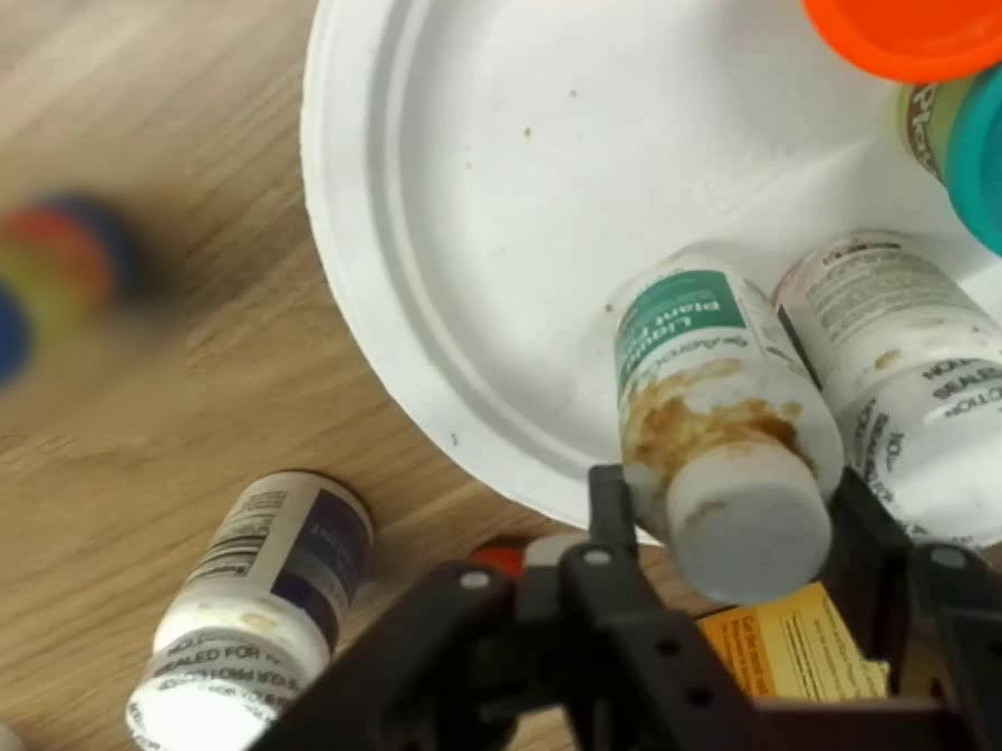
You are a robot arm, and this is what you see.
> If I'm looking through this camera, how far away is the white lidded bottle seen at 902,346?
16.6 cm
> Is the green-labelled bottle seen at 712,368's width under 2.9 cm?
nope
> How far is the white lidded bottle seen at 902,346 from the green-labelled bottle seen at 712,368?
4.1 cm
